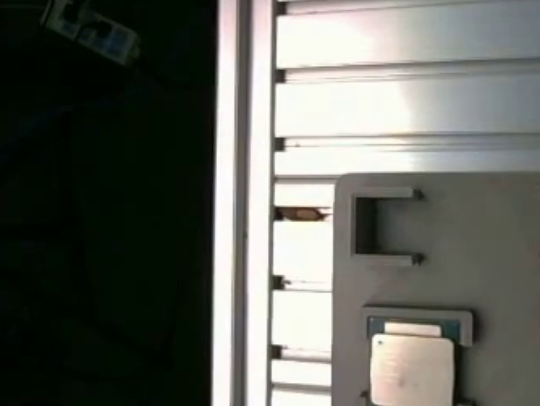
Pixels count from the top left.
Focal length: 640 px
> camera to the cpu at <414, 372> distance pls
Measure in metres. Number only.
0.32
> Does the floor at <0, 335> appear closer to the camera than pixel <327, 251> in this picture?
No.
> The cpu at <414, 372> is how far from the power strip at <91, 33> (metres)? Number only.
1.17
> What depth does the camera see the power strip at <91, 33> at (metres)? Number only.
1.31
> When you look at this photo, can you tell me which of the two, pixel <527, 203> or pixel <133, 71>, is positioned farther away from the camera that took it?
pixel <133, 71>
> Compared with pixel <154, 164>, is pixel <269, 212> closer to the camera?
Yes.
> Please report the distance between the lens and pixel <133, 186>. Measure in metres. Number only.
1.26
